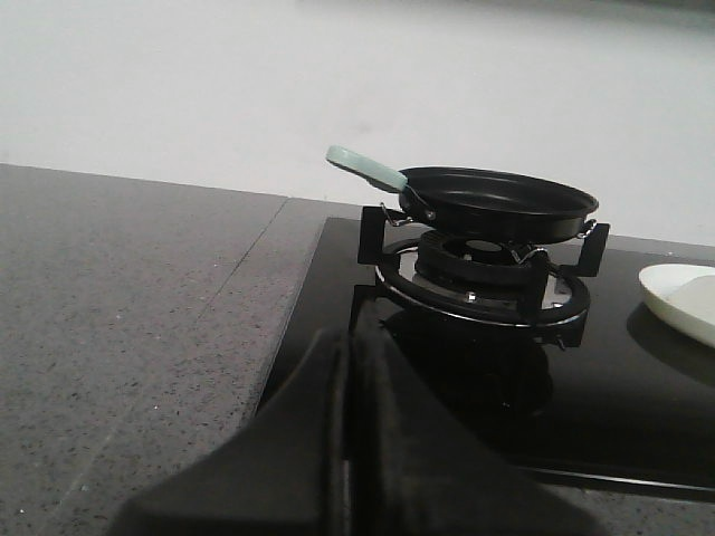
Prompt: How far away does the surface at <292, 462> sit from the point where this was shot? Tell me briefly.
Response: About 2.6 in.

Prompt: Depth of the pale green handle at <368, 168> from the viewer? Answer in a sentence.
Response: The pale green handle at <368, 168> sits about 14.2 in away.

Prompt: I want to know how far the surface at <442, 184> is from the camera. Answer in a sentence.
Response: It's 20.0 in away.

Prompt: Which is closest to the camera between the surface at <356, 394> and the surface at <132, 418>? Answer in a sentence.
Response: The surface at <356, 394> is nearer.

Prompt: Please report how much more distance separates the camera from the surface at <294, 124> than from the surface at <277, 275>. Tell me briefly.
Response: Roughly 9.9 in farther from the camera.

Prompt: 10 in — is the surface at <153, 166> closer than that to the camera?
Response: no

